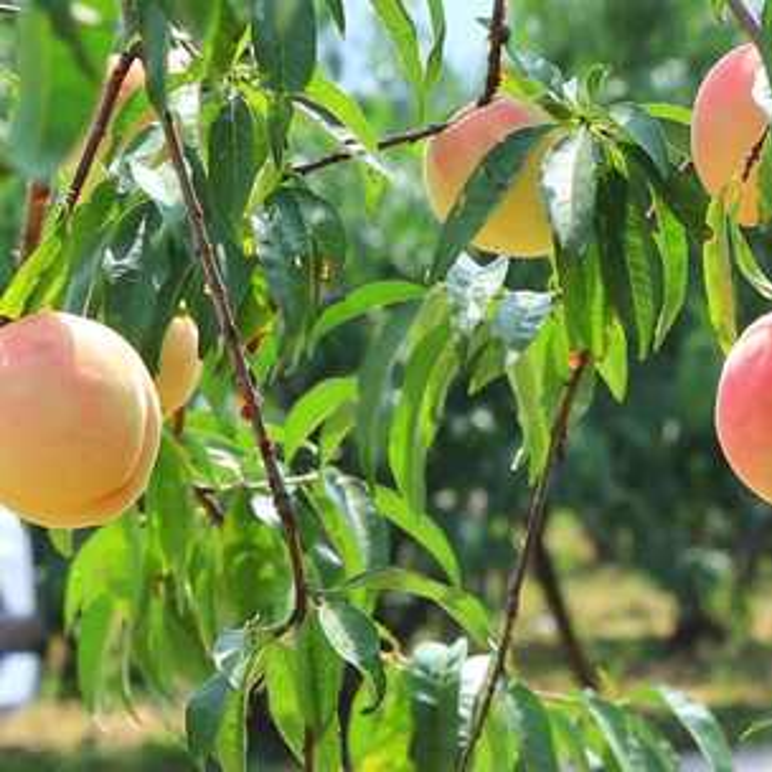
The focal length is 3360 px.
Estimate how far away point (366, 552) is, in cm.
172.9
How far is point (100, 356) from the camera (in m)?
1.302
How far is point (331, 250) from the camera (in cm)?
150.1
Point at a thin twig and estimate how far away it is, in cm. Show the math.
Location: (239, 361)
Edges: (163, 113), (300, 620)
Span in pixels = sqrt((300 - 163)**2 + (620 - 113)**2) = 525 px
Real span ~ 20.4 cm
Depth = focal length * real span / span in pixels = 3360 * 20.4 / 525 = 130.6 cm
